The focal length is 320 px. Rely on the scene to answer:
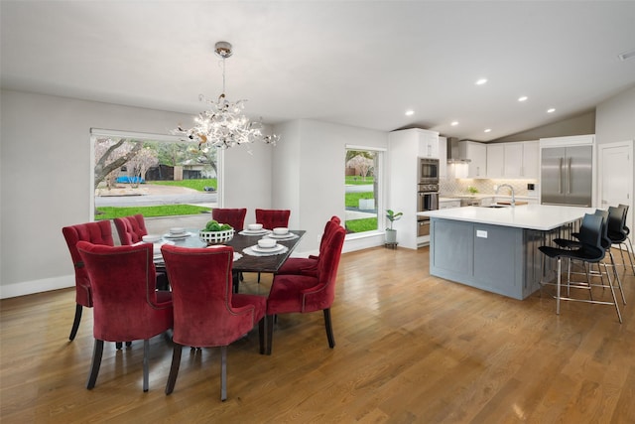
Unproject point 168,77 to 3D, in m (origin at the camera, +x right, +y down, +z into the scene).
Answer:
(-1.67, -1.49, 3.57)

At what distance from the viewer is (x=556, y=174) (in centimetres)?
711

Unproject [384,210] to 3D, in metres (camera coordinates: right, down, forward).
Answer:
(1.46, -0.04, 6.99)

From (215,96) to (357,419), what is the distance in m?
3.91

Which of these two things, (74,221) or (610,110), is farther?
(610,110)

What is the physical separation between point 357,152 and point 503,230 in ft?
11.4

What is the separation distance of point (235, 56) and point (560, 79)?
192 inches

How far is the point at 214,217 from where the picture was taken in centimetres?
440

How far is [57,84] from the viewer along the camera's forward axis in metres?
3.55

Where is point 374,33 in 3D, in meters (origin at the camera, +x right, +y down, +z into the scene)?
(0.54, -1.69, 3.03)

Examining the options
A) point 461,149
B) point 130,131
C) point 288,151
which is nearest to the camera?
point 130,131

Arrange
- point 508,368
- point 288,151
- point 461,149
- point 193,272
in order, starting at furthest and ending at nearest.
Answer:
1. point 461,149
2. point 288,151
3. point 508,368
4. point 193,272

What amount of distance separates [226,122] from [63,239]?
2849 mm

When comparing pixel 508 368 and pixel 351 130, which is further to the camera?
pixel 351 130

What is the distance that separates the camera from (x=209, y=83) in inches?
149

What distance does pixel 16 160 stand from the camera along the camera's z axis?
12.2 ft

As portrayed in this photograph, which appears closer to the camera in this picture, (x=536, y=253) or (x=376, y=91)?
(x=536, y=253)

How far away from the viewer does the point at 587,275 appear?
13.1 feet

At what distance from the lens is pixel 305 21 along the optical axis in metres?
2.70

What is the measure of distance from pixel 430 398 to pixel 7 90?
5248mm

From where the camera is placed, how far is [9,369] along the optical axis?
231cm

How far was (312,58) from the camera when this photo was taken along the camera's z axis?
3.38 m

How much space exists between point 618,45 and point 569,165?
11.7 ft
